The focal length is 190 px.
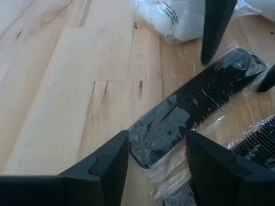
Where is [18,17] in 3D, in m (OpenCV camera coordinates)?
(-0.132, -0.094, 0.208)

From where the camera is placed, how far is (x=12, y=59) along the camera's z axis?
172 millimetres

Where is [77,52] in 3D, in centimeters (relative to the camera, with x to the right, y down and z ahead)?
(-5.5, -4.6, 17.1)

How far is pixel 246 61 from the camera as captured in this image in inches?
5.81

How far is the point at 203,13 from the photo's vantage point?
0.149 metres

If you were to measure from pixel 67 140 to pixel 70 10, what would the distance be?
0.159 m

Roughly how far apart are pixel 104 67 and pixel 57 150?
7.6 centimetres

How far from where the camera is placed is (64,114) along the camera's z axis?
0.444 feet

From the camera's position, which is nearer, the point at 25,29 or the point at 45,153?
the point at 45,153

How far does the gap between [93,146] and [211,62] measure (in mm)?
113

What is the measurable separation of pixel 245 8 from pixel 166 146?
16.3 cm

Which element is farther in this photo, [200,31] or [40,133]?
[200,31]

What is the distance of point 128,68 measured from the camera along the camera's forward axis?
6.10 inches

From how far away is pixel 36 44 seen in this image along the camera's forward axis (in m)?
0.181

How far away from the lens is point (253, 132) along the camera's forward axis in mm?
117

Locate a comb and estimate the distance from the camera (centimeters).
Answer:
(199, 100), 13.2 centimeters

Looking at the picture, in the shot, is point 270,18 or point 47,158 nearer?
point 47,158

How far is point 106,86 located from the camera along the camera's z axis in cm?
14.7
